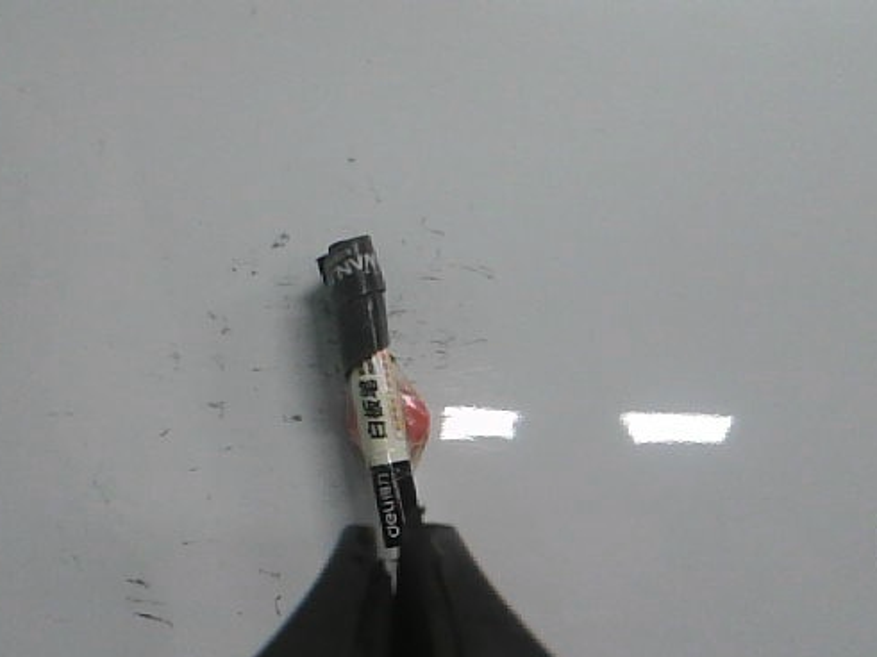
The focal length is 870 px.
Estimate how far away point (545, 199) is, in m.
0.336
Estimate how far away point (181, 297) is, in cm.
32.9
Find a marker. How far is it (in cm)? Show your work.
Pixel: (352, 272)
Endpoints: (352, 404), (401, 393)
Apparent span = √((401 - 352)² + (404 - 393)²) = 50 px
Actual span ≈ 1.7 cm
Distance = focal length · actual span / apparent span = 870 · 1.7 / 50 = 29.6 cm
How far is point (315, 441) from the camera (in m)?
0.326
